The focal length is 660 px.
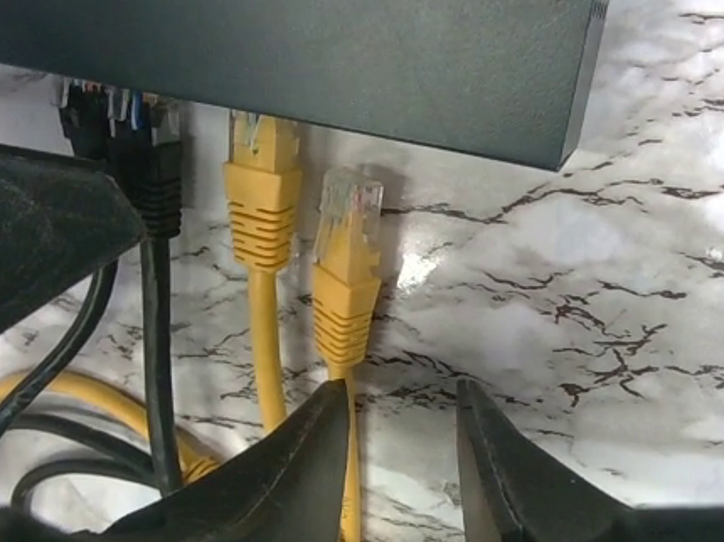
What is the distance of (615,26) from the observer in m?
0.114

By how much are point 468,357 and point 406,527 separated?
55mm

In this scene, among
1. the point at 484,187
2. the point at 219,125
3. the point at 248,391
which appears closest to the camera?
the point at 484,187

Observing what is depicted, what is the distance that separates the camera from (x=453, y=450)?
0.509ft

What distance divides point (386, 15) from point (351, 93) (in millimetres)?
13

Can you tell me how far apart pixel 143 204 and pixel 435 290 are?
2.56 inches

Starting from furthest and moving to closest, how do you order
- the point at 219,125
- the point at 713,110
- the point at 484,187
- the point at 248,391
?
1. the point at 248,391
2. the point at 219,125
3. the point at 484,187
4. the point at 713,110

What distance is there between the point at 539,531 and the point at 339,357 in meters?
0.086

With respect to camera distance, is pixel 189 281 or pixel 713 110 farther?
pixel 189 281

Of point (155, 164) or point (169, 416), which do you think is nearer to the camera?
point (155, 164)

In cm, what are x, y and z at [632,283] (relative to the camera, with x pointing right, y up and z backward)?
(5.3, -0.2, -12.6)

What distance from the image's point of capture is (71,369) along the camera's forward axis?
20.0 centimetres

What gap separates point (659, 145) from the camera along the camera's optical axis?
116 millimetres

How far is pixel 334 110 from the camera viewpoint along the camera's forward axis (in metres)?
0.112

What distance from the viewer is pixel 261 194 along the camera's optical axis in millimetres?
133

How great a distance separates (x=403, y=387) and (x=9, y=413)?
10.6 cm

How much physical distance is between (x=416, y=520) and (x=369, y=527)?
15 mm

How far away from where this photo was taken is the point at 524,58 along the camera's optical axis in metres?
0.097

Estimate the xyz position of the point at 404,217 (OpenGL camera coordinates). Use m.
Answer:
(0.009, 0.011, -0.141)

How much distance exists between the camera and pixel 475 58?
100 millimetres

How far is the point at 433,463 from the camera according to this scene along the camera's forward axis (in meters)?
0.159

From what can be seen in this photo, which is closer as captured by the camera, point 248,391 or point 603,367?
point 603,367

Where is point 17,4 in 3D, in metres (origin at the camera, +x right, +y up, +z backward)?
(-0.064, 0.049, -0.132)
